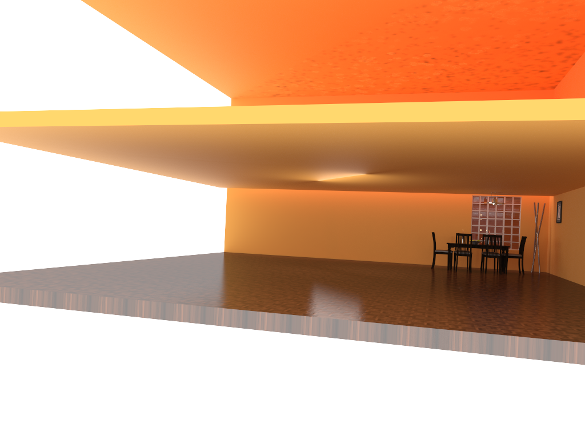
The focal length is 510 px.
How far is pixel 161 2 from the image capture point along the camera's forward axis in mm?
7916

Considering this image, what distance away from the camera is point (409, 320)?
177 inches

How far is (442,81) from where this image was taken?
11.4 metres

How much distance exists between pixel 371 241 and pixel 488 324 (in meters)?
8.22

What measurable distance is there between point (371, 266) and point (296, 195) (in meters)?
3.22

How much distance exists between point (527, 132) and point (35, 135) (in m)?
5.33

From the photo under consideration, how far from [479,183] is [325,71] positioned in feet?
13.6

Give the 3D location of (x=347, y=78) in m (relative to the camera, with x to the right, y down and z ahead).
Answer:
(1.25, -3.20, 11.51)

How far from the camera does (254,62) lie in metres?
10.7

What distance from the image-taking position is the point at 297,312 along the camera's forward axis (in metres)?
4.63

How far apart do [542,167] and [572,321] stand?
2.57 metres

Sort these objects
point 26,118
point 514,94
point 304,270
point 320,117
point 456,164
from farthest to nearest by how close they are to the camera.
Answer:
1. point 514,94
2. point 304,270
3. point 456,164
4. point 26,118
5. point 320,117

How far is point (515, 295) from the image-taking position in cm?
681

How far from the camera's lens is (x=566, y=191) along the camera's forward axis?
32.4 ft

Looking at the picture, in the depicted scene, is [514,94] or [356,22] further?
[514,94]

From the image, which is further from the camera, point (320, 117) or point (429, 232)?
point (429, 232)

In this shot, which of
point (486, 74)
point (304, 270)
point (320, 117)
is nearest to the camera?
point (320, 117)

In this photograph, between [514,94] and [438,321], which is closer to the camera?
[438,321]

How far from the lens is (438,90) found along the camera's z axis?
1214cm

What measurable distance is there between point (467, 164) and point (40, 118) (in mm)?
5172

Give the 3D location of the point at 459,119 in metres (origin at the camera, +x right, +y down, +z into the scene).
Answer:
(1.38, -0.83, 4.17)

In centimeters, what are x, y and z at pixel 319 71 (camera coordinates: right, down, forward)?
(58, -324, 1106)

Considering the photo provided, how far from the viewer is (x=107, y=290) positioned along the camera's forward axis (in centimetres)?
549
